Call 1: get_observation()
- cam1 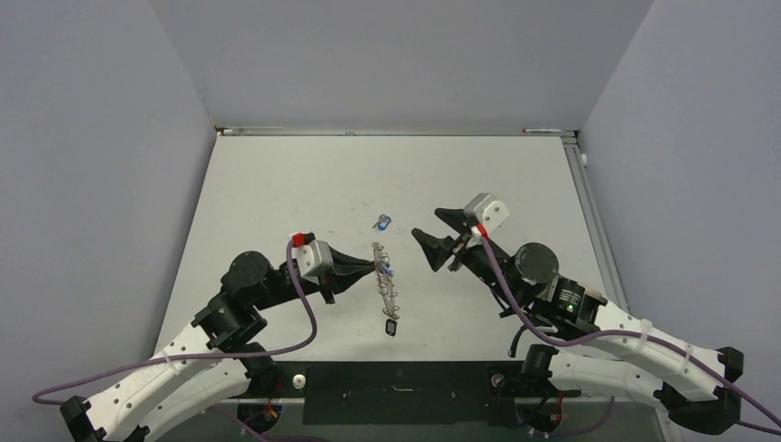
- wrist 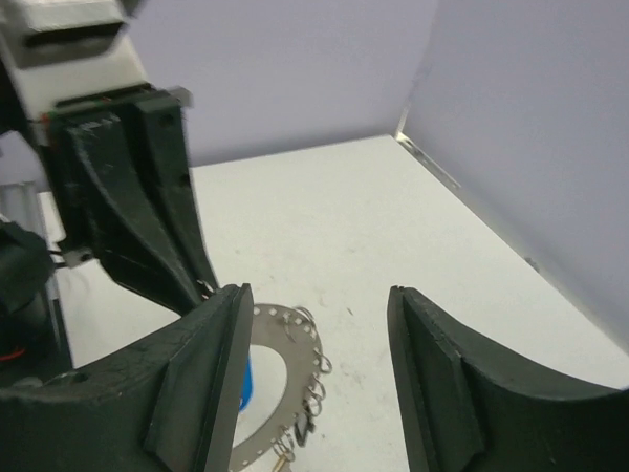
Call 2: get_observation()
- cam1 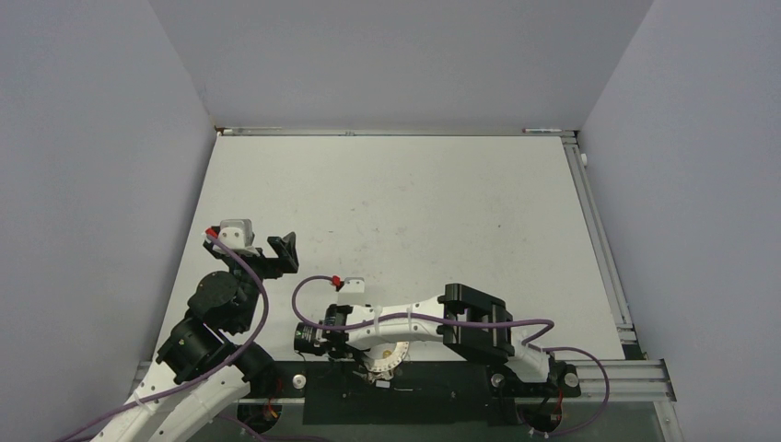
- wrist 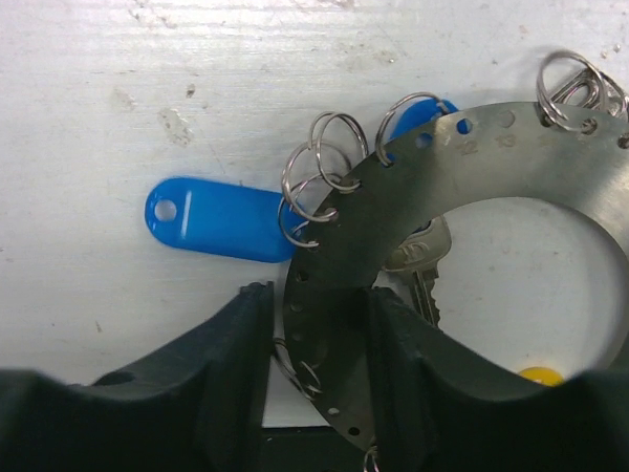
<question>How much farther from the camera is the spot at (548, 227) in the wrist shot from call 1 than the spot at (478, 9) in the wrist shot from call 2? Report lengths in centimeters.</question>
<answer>65.9 centimetres.</answer>
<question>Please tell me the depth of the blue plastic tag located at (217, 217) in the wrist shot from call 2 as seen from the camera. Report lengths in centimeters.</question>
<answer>13.8 centimetres.</answer>
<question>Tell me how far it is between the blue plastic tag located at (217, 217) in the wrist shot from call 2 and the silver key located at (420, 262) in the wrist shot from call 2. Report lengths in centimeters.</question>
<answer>6.4 centimetres.</answer>
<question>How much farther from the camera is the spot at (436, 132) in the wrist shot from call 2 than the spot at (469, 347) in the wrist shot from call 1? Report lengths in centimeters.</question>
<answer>3.8 centimetres.</answer>
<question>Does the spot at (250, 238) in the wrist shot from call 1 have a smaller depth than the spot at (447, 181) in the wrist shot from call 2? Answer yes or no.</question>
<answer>No.</answer>
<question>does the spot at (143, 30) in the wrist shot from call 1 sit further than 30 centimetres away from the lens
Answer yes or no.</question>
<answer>Yes.</answer>
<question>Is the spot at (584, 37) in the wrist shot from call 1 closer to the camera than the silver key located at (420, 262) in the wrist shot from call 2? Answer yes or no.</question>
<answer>No.</answer>
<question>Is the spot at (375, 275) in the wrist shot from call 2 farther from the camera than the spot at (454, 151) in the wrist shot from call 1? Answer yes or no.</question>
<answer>No.</answer>
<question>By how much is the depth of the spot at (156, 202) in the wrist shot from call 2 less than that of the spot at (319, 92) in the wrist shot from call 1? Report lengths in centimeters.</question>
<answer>74.2 centimetres.</answer>
